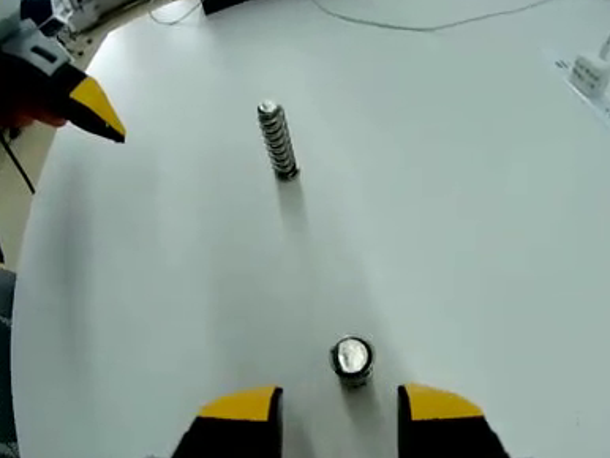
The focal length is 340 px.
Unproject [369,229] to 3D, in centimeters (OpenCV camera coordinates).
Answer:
(3.7, 0.0, 19.2)

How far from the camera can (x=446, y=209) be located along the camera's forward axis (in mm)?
190

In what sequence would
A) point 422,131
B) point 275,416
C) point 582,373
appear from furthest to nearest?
point 422,131 > point 582,373 > point 275,416

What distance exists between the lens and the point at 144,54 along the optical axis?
1.268 feet

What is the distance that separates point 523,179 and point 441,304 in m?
0.112

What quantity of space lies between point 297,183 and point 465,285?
0.122 meters

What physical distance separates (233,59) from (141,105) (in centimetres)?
11.1

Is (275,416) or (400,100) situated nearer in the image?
(275,416)

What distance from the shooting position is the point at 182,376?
165 mm

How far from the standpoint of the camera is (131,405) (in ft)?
0.523

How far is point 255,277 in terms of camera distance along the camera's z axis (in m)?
0.189

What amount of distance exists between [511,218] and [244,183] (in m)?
0.178

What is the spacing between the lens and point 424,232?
185mm

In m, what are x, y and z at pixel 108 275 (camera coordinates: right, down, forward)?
(-0.142, 0.033, 0.208)

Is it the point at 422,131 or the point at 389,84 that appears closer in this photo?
the point at 422,131

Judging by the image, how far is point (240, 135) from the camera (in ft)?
0.828

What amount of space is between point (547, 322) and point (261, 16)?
1.490ft

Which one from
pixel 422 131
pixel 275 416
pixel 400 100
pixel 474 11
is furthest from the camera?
pixel 474 11

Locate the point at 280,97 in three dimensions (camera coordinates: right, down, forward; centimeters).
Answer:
(-2.3, -11.3, 27.0)

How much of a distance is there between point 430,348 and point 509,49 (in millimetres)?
326

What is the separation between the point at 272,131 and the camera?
0.181m

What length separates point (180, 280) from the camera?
196mm

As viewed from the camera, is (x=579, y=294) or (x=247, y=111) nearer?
(x=579, y=294)
